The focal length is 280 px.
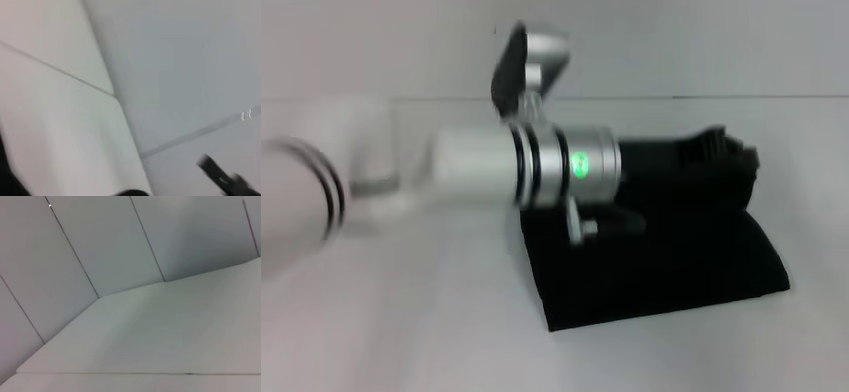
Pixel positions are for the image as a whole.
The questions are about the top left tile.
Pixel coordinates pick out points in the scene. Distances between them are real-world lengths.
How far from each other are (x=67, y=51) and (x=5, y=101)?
270 millimetres

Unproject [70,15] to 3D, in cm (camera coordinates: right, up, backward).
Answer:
(-15.2, 20.8, -70.4)

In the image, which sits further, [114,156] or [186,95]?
[186,95]

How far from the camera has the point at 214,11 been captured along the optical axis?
67.2cm

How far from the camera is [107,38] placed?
75.6 centimetres

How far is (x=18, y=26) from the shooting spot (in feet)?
1.46

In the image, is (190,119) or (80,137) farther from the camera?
(190,119)

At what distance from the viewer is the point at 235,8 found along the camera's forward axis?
0.66 metres

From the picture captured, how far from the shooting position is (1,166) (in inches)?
10.64

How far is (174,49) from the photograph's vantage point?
0.70 metres

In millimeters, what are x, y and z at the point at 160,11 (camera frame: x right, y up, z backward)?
(75, 218, -713)

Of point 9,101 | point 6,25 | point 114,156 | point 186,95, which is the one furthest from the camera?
point 186,95

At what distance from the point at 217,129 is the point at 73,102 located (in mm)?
346

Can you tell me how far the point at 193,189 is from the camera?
656 mm

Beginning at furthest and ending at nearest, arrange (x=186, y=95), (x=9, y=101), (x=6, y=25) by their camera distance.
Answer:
(x=186, y=95) → (x=6, y=25) → (x=9, y=101)

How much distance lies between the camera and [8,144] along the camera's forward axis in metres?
0.31

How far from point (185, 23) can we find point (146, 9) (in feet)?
0.35

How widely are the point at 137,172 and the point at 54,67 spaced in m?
0.32

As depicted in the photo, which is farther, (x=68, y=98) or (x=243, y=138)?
(x=243, y=138)

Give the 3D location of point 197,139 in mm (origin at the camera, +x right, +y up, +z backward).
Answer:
(160, -97, -665)

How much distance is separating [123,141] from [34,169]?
343mm

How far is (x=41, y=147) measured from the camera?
14.10 inches

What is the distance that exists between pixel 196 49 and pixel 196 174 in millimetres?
298
